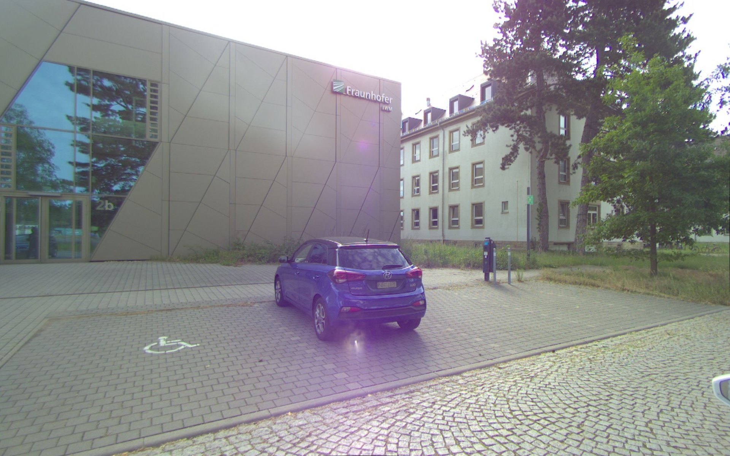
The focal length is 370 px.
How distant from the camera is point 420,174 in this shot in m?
39.4

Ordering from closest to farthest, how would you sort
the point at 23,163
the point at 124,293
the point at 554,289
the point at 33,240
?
the point at 124,293
the point at 554,289
the point at 33,240
the point at 23,163

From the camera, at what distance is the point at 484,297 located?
354 inches

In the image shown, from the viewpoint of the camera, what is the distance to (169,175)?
1623 cm

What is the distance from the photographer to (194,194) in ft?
54.9

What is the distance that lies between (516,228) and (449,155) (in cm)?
999

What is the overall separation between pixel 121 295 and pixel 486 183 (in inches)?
1124

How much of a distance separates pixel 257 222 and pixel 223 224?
1.55 meters

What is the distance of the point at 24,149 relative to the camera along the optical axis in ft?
111

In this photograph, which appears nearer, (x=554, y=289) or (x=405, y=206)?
(x=554, y=289)

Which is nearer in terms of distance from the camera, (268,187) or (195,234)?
(195,234)

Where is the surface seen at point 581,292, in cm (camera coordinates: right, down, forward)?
(575, 159, 1009)

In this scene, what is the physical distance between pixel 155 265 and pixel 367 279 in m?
10.8

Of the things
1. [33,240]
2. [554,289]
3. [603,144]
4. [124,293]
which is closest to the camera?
[124,293]

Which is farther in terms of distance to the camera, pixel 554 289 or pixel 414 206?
pixel 414 206

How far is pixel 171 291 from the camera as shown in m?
8.81

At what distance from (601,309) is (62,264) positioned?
16245 mm

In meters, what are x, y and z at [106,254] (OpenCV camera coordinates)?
(-10.51, 0.91, 15.06)

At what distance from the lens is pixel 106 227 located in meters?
15.1

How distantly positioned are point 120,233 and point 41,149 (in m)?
28.1

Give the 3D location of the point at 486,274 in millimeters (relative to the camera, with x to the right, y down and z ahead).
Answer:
(4136, 1469, 13065)

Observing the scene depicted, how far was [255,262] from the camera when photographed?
14895 millimetres

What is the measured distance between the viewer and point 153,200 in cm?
1588
